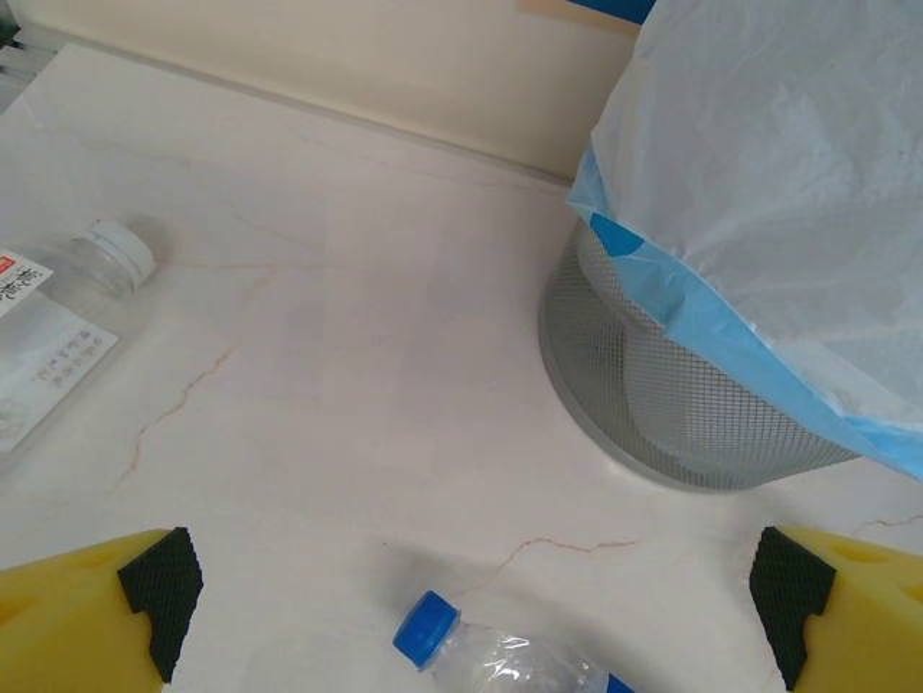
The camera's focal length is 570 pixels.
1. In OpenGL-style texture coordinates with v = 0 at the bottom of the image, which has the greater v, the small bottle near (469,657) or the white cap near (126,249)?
the white cap
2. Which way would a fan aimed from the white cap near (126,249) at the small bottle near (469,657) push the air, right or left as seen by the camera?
right
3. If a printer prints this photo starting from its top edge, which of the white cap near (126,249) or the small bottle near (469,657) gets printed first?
the white cap
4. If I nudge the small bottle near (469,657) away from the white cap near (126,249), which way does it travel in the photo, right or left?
right
